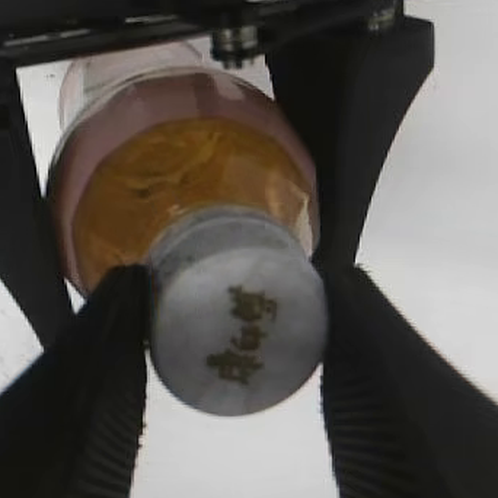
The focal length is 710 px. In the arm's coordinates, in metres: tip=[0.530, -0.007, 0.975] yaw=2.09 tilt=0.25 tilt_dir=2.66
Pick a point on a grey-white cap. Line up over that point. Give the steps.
Grey-white cap: at (238, 328)
Going straight down, the gripper lands at: (238, 325)
Gap right in the image: about -0.004 m
Gap up in the image: about 0.008 m
Image right, in the arm's axes = (cos(yaw), sin(yaw)) = (cos(2.09), sin(2.09)) = (-0.496, 0.868)
Image up, in the arm's axes = (-sin(yaw), cos(yaw)) = (-0.868, -0.496)
Move = gap right * image right + gap up * image up = -0.004 * (-0.496, 0.868) + 0.008 * (-0.868, -0.496) = (-0.005, -0.007) m
New position = tip + move = (0.530, -0.007) + (-0.005, -0.007) = (0.525, -0.014) m
Distance to move = sqrt((-0.005)^2 + (-0.007)^2) = 0.009 m
Already lined up (within 0.02 m)? 0.009 < 0.02, so yes
